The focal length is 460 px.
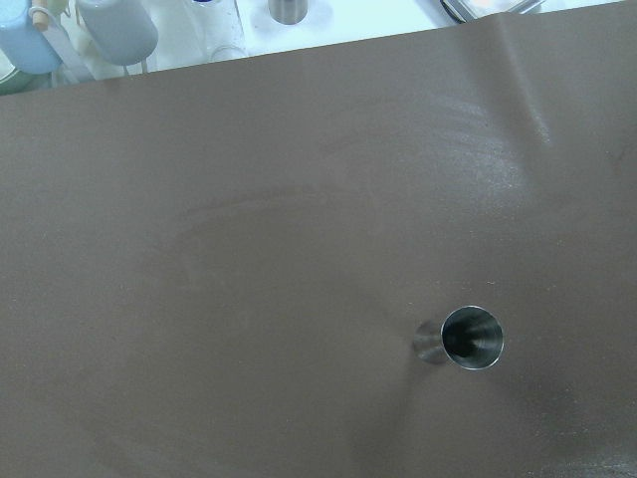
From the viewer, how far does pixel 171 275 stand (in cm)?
46.9

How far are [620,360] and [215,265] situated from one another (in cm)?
41.7

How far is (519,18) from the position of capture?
1.817ft

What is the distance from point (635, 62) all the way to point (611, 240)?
0.752ft

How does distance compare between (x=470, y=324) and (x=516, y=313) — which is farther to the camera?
(x=516, y=313)

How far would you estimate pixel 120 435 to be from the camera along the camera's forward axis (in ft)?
1.41

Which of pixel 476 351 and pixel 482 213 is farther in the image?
pixel 482 213

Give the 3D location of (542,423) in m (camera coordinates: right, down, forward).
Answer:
(0.214, 0.174, 0.441)

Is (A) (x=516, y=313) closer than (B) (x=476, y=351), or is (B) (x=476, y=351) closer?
(B) (x=476, y=351)

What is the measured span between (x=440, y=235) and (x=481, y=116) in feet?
0.50

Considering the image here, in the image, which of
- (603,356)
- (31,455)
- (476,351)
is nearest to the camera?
(476,351)

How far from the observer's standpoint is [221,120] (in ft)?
1.69

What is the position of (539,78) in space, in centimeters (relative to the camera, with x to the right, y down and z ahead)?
(25.7, -19.0, 53.7)

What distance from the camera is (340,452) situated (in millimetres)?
431

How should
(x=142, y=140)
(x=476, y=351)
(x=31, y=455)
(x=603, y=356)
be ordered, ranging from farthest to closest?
1. (x=142, y=140)
2. (x=603, y=356)
3. (x=31, y=455)
4. (x=476, y=351)

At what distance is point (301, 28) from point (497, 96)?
0.980 ft

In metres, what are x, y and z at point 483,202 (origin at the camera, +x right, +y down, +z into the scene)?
(0.176, -0.042, 0.497)

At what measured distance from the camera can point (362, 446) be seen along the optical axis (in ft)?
1.42

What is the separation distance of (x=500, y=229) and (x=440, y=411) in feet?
0.65

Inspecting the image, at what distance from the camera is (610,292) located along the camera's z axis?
476mm

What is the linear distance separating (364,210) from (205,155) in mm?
182

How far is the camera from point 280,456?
428 mm

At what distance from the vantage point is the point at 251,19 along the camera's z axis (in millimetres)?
661
